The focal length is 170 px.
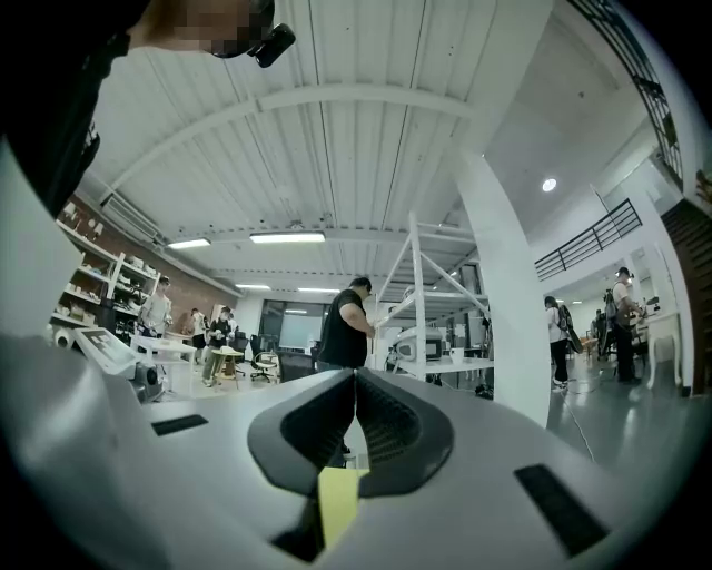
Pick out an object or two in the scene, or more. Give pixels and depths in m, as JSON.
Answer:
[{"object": "white shelving", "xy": [418, 292], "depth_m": 0.905}]

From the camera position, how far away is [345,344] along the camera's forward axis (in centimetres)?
124.6

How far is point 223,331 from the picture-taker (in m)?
2.892

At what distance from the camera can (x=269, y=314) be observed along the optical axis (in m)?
4.828

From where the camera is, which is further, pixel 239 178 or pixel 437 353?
pixel 239 178

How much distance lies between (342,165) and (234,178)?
139.1cm

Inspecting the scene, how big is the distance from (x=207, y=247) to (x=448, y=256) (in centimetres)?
484.3

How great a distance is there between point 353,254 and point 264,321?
358.2cm

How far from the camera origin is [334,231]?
2639 mm

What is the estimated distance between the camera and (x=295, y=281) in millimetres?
4565

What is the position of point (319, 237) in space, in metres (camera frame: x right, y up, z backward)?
(-0.523, 0.684, -2.282)

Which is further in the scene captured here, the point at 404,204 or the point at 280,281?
the point at 280,281

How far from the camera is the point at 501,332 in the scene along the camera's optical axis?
72.2 centimetres

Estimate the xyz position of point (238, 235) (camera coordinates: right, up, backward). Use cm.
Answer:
(-216.1, 93.0, -263.4)

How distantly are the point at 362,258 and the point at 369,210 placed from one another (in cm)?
146.5

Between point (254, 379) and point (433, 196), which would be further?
point (254, 379)

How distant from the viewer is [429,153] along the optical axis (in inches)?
53.26

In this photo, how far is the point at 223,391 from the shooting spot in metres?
2.228
